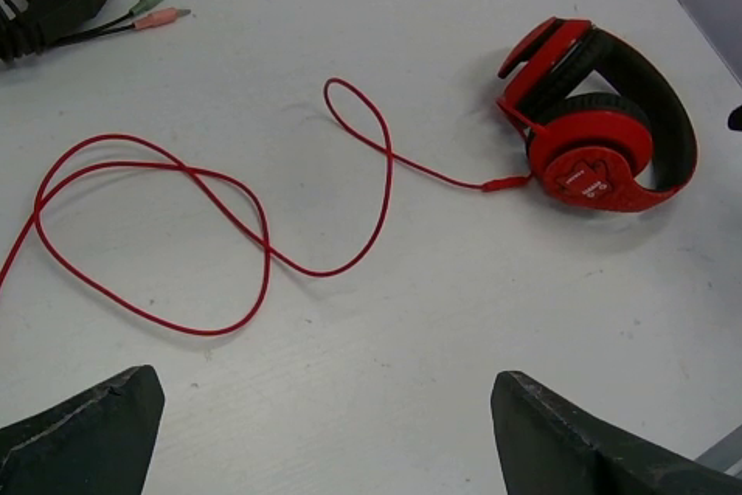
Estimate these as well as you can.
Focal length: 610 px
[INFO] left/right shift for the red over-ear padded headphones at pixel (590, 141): right 17.9 cm
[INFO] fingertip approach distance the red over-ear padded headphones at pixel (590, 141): 29.0 cm
